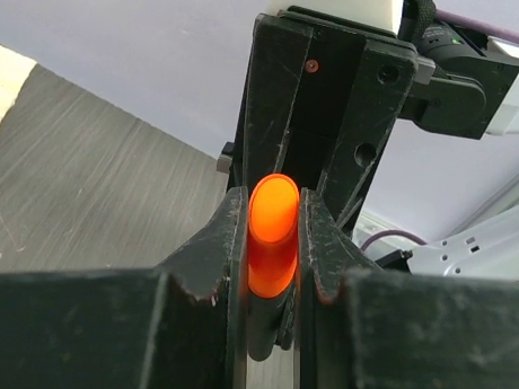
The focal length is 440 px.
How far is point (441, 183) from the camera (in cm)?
77.1
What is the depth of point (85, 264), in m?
0.432
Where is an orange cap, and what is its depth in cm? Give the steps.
Location: (276, 197)
Endpoints: (271, 297), (274, 174)
Size in pixels = sqrt((274 - 271)**2 + (297 - 174)**2) = 123 px
True size ~ 3.9 cm
Distance = focal length * true size / size in pixels = 440 * 3.9 / 123 = 14.0 cm
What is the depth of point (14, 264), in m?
0.393
